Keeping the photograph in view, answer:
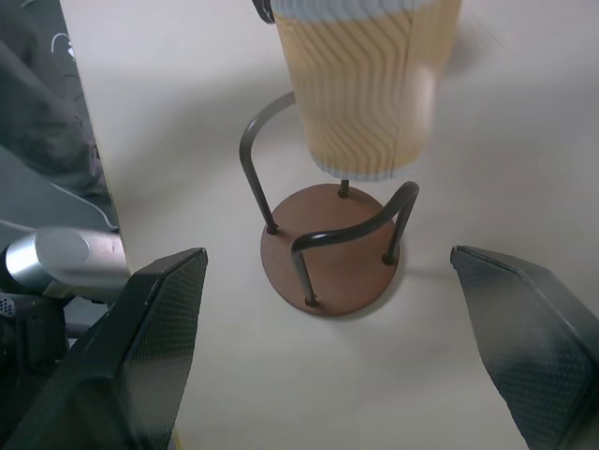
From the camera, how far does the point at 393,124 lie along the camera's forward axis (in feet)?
0.407

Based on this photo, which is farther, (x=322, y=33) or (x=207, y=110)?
(x=207, y=110)

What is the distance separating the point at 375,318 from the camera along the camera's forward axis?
0.256 meters

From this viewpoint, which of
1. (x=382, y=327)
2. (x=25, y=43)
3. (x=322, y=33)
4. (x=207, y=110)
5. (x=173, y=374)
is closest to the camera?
(x=173, y=374)

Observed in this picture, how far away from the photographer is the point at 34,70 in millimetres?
855

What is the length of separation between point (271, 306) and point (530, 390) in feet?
0.685

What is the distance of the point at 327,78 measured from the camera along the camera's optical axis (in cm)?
11.3

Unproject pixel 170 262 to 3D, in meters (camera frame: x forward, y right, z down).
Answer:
(0.084, -0.028, 0.008)

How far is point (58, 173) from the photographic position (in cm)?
103.9

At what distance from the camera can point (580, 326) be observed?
6.2 centimetres

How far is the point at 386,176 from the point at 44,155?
109.6 cm

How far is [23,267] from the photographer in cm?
42.1

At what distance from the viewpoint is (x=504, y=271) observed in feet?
0.254

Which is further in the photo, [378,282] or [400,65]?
[378,282]

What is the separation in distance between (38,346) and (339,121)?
398mm

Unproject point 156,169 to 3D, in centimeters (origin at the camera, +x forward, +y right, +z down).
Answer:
(33.0, -12.4, -5.2)

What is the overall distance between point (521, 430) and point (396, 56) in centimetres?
9.4

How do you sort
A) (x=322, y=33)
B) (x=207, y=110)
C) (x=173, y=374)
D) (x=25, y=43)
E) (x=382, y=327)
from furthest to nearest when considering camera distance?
(x=25, y=43), (x=207, y=110), (x=382, y=327), (x=322, y=33), (x=173, y=374)

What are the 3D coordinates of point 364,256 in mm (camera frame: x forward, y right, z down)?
(273, 51, 22)

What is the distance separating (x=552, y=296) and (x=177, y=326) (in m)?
0.074

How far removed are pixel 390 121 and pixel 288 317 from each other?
0.176m

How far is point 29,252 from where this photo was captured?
0.425 m

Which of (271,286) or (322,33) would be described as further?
(271,286)
